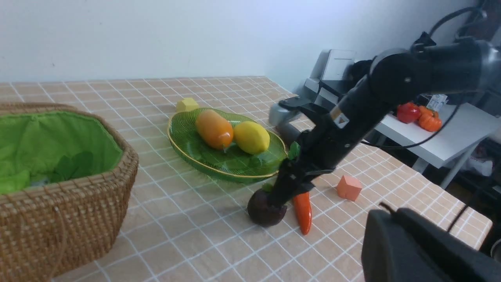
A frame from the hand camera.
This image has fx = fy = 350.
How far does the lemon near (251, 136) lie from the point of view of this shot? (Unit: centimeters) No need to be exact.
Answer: 70 cm
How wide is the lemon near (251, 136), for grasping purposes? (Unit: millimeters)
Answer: 75 mm
